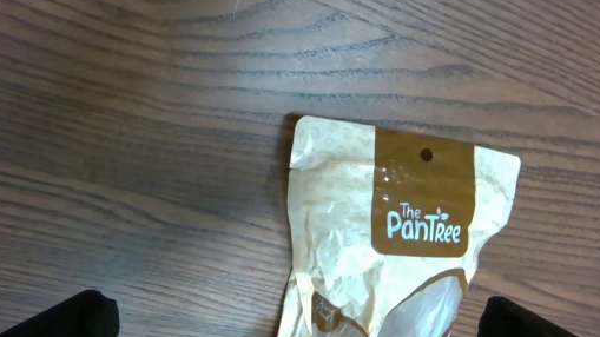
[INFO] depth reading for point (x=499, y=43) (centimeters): 22.5
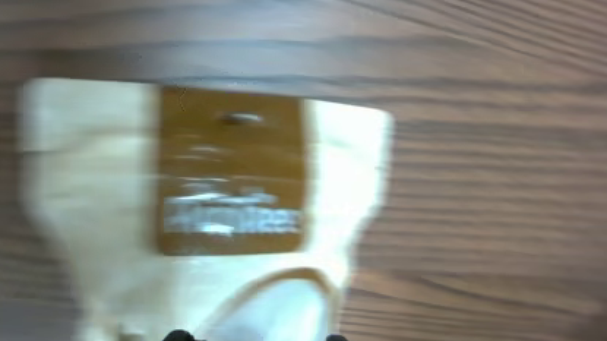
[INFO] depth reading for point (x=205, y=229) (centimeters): 18.1
